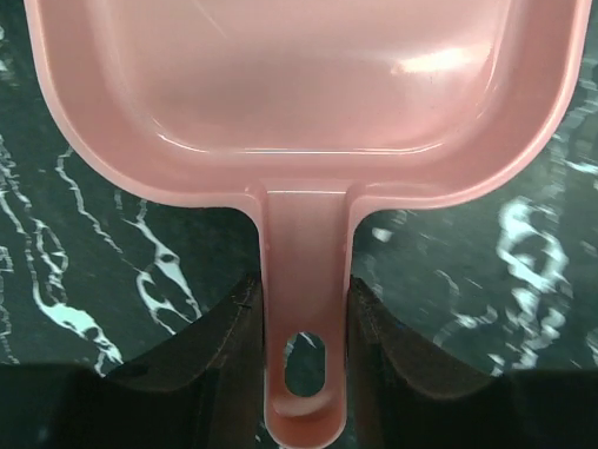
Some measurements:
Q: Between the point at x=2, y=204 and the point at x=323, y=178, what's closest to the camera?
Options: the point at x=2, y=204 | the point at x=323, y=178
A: the point at x=323, y=178
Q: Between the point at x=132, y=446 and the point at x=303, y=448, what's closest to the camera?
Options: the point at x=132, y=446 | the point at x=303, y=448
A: the point at x=132, y=446
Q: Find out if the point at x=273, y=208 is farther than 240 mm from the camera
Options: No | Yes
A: No
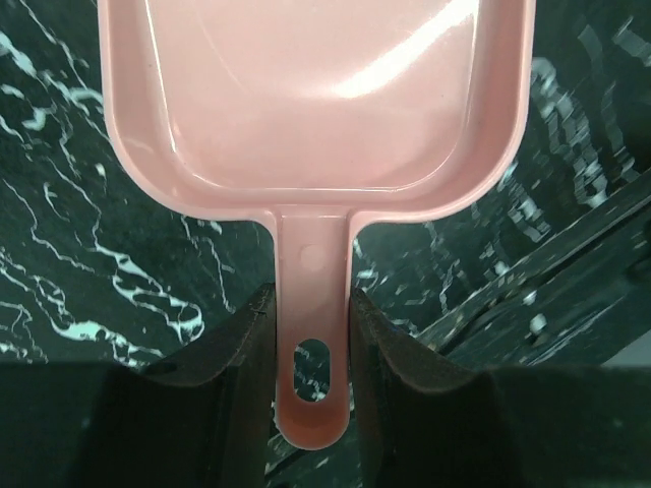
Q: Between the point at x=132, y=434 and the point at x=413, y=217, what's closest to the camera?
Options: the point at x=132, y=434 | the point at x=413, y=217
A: the point at x=132, y=434
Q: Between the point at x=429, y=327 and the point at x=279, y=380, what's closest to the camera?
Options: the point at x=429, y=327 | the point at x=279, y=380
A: the point at x=279, y=380
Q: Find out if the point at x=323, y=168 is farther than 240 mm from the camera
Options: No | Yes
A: No
